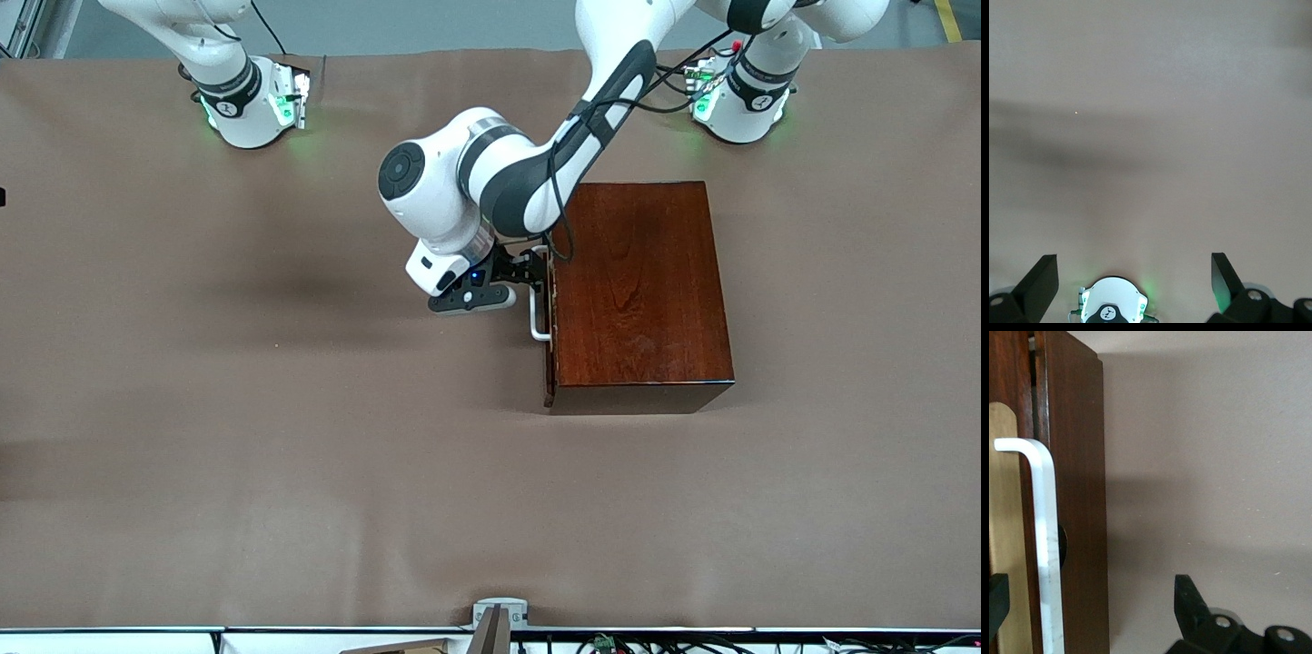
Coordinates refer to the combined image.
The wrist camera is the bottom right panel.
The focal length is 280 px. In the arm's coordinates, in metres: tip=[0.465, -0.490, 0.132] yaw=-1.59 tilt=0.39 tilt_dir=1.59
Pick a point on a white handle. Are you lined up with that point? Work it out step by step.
White handle: at (1042, 544)
Spot straight below the gripper: (1150, 528)
Offset right in the picture ≈ -0.019 m
Offset up in the picture ≈ 0.031 m (measured in the arm's xy plane; from this camera angle, the point appears below the landing spot)
Picture right, in the arm's axes = (cos(yaw), sin(yaw)) = (cos(-1.59), sin(-1.59)) = (-0.019, -1.000)
Picture up, in the arm's axes = (-sin(yaw), cos(yaw)) = (1.000, -0.019)
Move = offset right × picture right + offset up × picture up = -0.019 × (-0.019, -1.000) + 0.031 × (1.000, -0.019) = (0.031, 0.018) m
Target = tip + move = (0.465, -0.490) + (0.031, 0.018) = (0.496, -0.472) m
Distance to move = √(0.031² + 0.018²) = 0.036 m
Lined up (within 0.02 m)? 0.036 ≥ 0.02, so no
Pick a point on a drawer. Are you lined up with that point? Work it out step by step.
Drawer: at (1008, 522)
Spot straight below the gripper: (1150, 528)
Offset right in the picture ≈ -0.048 m
Offset up in the picture ≈ 0.039 m
Picture right, in the arm's axes = (cos(yaw), sin(yaw)) = (cos(-1.59), sin(-1.59)) = (-0.019, -1.000)
Picture up, in the arm's axes = (-sin(yaw), cos(yaw)) = (1.000, -0.019)
Move = offset right × picture right + offset up × picture up = -0.048 × (-0.019, -1.000) + 0.039 × (1.000, -0.019) = (0.040, 0.047) m
Target = tip + move = (0.465, -0.490) + (0.040, 0.047) = (0.505, -0.443) m
Distance to move = √(0.040² + 0.047²) = 0.062 m
Lined up (within 0.02 m)? 0.062 ≥ 0.02, so no
